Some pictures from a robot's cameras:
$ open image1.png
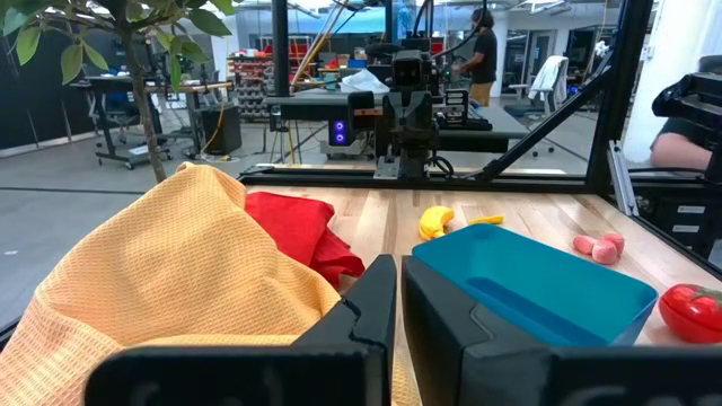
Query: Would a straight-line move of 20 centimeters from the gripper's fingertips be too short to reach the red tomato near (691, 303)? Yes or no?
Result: Yes
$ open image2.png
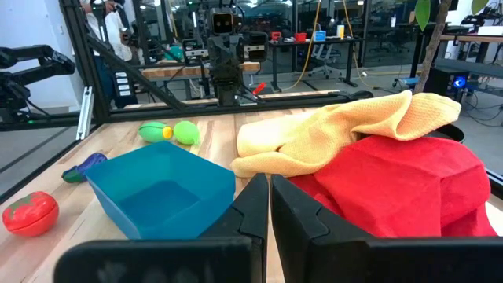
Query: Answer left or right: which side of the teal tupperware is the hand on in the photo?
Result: Right
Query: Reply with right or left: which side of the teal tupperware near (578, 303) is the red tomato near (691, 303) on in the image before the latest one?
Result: Right
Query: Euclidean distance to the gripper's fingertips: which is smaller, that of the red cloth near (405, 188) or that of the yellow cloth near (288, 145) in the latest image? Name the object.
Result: The red cloth
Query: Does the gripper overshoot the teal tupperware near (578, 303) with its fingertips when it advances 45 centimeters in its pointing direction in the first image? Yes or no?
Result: Yes
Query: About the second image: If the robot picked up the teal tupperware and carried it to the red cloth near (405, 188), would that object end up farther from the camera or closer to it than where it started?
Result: Closer
